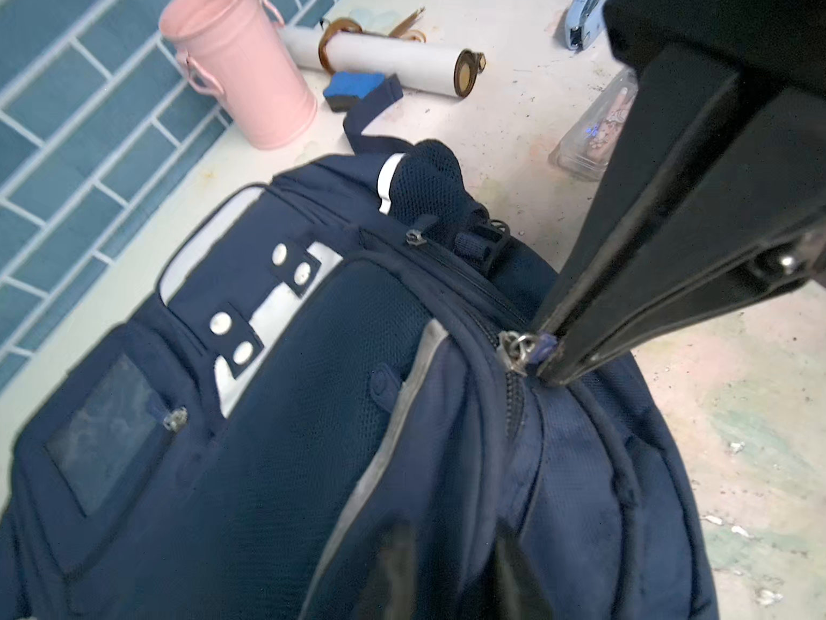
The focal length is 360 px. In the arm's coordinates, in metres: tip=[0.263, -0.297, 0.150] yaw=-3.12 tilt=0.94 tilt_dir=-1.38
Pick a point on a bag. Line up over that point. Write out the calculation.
Bag: at (360, 457)
Where the gripper would land: (445, 534)
Offset right in the image ≈ -0.038 m
Offset up in the image ≈ 0.022 m
Image right, in the arm's axes = (cos(yaw), sin(yaw)) = (cos(-3.12), sin(-3.12)) = (-1.000, -0.022)
Image up, in the arm's axes = (-sin(yaw), cos(yaw)) = (0.022, -1.000)
Move = offset right * image right + offset up * image up = -0.038 * (-1.000, -0.022) + 0.022 * (0.022, -1.000) = (0.038, -0.021) m
Goal = tip + move = (0.263, -0.297) + (0.038, -0.021) = (0.301, -0.318) m
Length of the move = sqrt(0.038^2 + (-0.021)^2) = 0.043 m
Lined up before moving (within 0.02 m)? 0.043 >= 0.02, so no
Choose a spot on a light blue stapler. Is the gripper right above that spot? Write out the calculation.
Light blue stapler: at (585, 22)
Where the gripper would land: (445, 534)
Offset right in the image ≈ 0.114 m
Offset up in the image ≈ 0.394 m
Image right, in the arm's axes = (cos(yaw), sin(yaw)) = (cos(-3.12), sin(-3.12)) = (-1.000, -0.022)
Image up, in the arm's axes = (-sin(yaw), cos(yaw)) = (0.022, -1.000)
Move = offset right * image right + offset up * image up = 0.114 * (-1.000, -0.022) + 0.394 * (0.022, -1.000) = (-0.105, -0.397) m
Goal = tip + move = (0.263, -0.297) + (-0.105, -0.397) = (0.158, -0.694) m
Length of the move = sqrt((-0.105)^2 + (-0.397)^2) = 0.411 m
Lined up (within 0.02 m)? 0.411 >= 0.02, so no
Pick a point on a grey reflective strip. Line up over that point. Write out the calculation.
Grey reflective strip: at (435, 334)
Where the gripper would land: (445, 534)
Offset right in the image ≈ -0.006 m
Offset up in the image ≈ 0.058 m
Image right, in the arm's axes = (cos(yaw), sin(yaw)) = (cos(-3.12), sin(-3.12)) = (-1.000, -0.022)
Image up, in the arm's axes = (-sin(yaw), cos(yaw)) = (0.022, -1.000)
Move = offset right * image right + offset up * image up = -0.006 * (-1.000, -0.022) + 0.058 * (0.022, -1.000) = (0.007, -0.058) m
Goal = tip + move = (0.263, -0.297) + (0.007, -0.058) = (0.270, -0.355) m
Length of the move = sqrt(0.007^2 + (-0.058)^2) = 0.058 m
Lined up before moving (within 0.02 m)? 0.058 >= 0.02, so no
